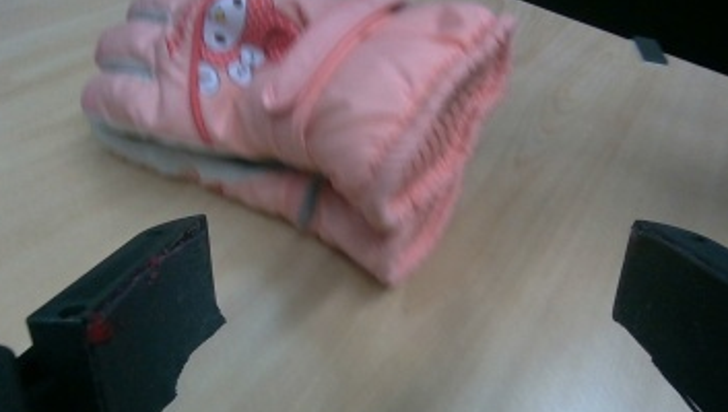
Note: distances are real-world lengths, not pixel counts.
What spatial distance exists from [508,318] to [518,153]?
0.122 m

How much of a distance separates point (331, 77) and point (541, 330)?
0.462 feet

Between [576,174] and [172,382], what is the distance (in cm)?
25.9

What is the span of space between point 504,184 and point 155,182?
0.191 m

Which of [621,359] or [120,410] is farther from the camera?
[621,359]

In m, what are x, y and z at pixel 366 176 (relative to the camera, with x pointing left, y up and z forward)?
(-0.001, 0.011, 0.163)

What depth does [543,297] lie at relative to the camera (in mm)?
207

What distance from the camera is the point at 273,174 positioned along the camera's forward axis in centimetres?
20.7

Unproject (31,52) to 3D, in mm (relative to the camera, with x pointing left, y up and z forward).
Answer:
(221, 102, 306)

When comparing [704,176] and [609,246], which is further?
[704,176]

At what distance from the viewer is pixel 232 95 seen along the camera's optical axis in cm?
19.8

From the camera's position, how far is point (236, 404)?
162 millimetres

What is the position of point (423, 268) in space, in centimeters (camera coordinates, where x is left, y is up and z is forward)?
(-2.9, -3.0, 21.2)

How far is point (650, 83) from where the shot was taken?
0.361 metres

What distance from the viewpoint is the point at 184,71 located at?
202 mm

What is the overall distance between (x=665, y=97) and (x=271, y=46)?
31.5cm

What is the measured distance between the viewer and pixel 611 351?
191 millimetres

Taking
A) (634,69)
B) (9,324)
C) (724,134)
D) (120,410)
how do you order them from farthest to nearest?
(634,69), (724,134), (9,324), (120,410)

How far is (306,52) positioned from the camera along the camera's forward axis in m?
0.179

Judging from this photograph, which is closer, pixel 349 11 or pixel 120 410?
pixel 120 410

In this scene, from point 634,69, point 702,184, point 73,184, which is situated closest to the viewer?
point 73,184

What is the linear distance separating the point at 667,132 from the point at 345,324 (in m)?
0.275

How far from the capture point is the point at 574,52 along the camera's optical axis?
385 mm
